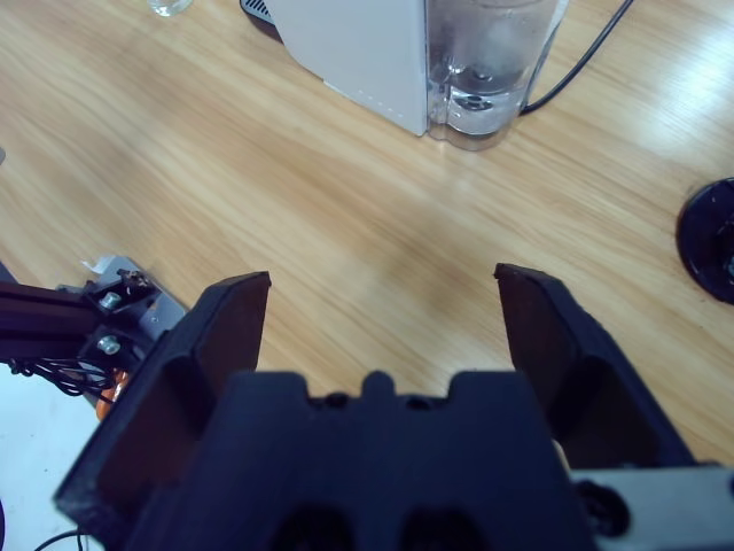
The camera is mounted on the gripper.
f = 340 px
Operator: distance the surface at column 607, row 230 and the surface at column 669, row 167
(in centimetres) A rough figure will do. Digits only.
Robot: 8
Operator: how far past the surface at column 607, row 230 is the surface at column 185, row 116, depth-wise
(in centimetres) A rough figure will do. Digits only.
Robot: 9
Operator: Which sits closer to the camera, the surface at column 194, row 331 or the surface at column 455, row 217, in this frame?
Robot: surface at column 194, row 331
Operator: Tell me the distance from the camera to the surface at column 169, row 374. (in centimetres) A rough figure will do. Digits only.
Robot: 7
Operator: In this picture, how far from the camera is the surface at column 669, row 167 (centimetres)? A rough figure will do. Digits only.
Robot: 29
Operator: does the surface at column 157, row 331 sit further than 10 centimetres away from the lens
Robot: yep
